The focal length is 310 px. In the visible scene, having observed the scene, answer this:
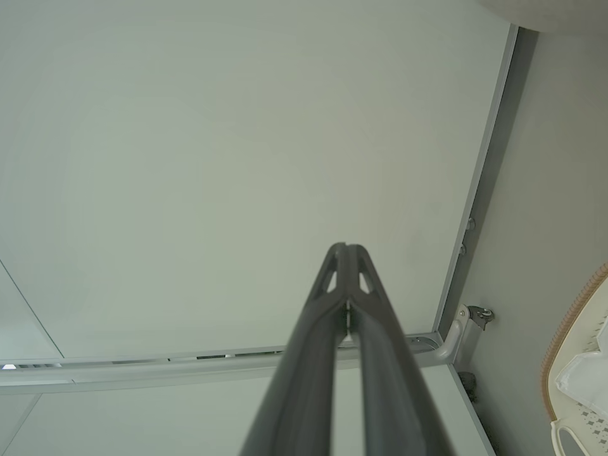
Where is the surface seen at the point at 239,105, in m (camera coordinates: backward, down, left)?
(-0.665, -0.249, 0.128)

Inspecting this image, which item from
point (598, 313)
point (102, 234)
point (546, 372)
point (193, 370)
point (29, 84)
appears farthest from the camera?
point (193, 370)

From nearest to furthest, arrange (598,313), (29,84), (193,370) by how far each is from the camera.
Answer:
1. (598,313)
2. (29,84)
3. (193,370)

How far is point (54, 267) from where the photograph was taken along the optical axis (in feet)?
2.709

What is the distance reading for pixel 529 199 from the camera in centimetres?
65.7

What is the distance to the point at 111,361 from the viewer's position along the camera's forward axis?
1003mm

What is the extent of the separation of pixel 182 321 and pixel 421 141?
2.707ft

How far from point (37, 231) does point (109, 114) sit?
0.354 m

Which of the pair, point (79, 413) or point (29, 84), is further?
point (79, 413)

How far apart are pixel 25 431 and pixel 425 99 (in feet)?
4.227

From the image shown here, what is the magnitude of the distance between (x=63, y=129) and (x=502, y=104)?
93.9 cm

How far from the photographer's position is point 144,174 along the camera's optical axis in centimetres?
71.8

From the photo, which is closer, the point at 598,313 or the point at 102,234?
the point at 598,313

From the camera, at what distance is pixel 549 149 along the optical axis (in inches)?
23.54

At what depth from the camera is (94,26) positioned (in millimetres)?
588

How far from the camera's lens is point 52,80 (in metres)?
0.621

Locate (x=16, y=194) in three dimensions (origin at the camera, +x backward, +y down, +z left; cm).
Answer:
(-72.5, -7.3, 62.1)

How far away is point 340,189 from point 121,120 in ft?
1.552

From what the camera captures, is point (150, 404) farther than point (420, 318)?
No

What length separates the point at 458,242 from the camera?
844 millimetres

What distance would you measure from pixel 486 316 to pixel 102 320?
108.8 cm

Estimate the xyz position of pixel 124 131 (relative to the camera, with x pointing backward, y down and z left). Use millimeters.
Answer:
(-674, -194, 358)

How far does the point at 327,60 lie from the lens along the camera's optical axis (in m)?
0.628
